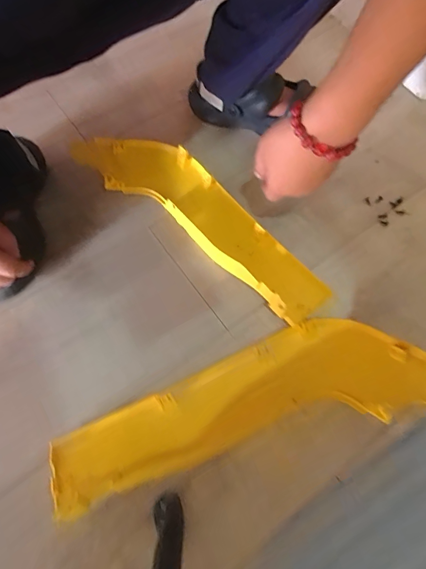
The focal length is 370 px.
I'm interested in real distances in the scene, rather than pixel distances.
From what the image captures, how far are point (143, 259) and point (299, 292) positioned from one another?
223mm

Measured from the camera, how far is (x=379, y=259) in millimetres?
485

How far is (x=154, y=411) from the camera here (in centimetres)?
42.8

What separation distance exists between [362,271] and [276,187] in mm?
188

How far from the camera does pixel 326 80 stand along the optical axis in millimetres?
289

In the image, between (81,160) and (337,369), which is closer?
(337,369)

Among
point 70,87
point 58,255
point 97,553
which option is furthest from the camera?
point 70,87

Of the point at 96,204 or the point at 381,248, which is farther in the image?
the point at 96,204

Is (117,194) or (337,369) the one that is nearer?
(337,369)

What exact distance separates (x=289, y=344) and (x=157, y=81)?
0.539 m

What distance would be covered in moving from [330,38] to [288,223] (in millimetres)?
494

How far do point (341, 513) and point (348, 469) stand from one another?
0.135ft

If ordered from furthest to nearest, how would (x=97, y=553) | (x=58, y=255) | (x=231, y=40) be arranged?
(x=58, y=255), (x=231, y=40), (x=97, y=553)

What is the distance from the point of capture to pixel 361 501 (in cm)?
38.1

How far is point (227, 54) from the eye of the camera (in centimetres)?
46.4

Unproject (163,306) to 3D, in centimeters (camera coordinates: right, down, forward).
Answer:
(-6.3, 2.7, 49.4)

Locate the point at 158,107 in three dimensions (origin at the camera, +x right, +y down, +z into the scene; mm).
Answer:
(-99, -329, 677)

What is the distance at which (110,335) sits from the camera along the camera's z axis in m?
0.488

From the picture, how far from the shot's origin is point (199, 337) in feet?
1.535

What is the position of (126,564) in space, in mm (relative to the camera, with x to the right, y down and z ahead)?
(-82, 271, 383)

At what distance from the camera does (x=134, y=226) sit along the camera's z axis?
0.553 m

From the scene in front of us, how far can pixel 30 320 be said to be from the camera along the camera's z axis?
0.512m

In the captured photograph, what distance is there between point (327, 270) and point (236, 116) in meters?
0.288
